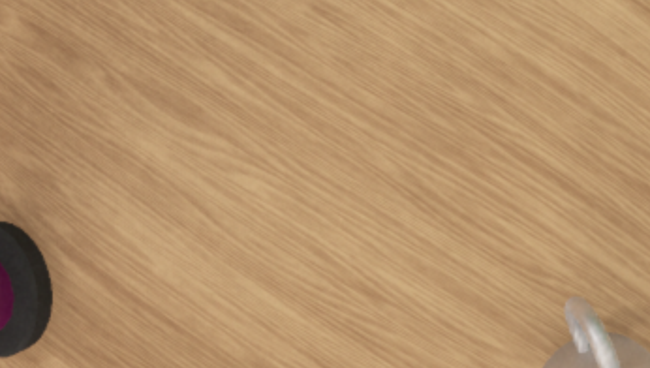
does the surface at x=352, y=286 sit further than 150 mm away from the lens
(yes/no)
yes
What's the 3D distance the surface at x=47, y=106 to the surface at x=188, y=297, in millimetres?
157
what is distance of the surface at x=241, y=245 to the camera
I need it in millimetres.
338
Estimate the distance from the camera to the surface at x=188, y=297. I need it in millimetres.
344
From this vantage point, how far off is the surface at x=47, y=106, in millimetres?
359
